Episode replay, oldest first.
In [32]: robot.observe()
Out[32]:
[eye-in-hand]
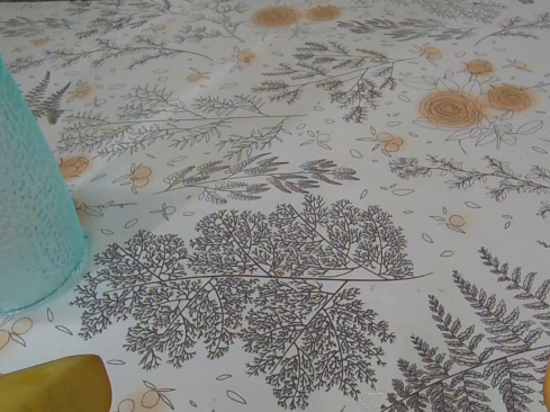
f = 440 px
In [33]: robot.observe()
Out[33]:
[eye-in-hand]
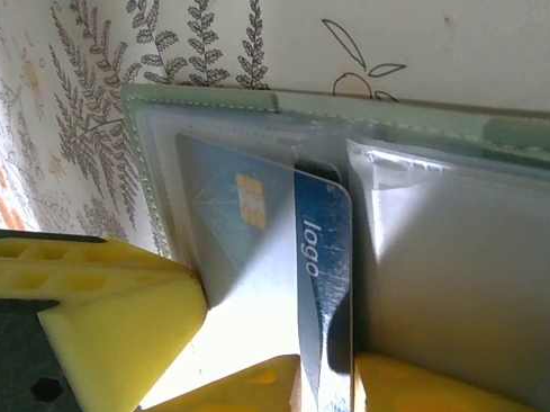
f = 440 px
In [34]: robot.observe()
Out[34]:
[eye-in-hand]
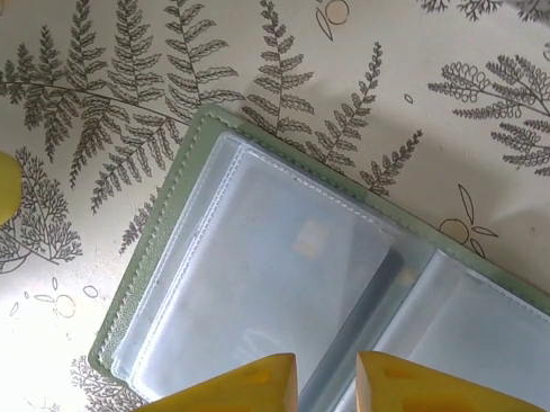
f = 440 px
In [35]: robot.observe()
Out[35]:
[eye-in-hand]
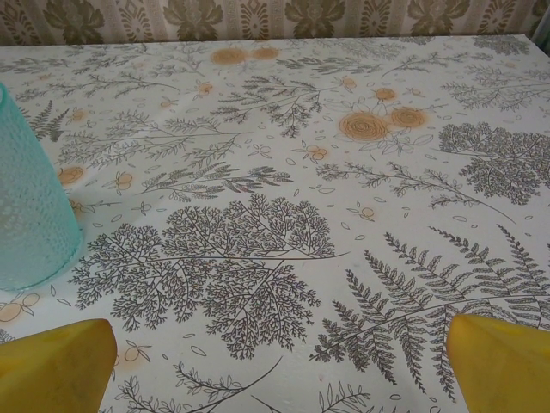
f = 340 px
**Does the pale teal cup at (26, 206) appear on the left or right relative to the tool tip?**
Left, no doubt.

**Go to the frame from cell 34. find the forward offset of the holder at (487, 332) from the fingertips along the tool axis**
2.5 cm in the pointing direction.

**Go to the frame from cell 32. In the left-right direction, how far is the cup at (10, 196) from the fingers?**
11.0 cm to the left, approximately.

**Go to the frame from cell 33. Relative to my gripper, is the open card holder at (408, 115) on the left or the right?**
The open card holder at (408, 115)? right.

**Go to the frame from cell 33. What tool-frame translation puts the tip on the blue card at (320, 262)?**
I'd say 0.1 cm to the left, 2.2 cm up and 0.9 cm forward.

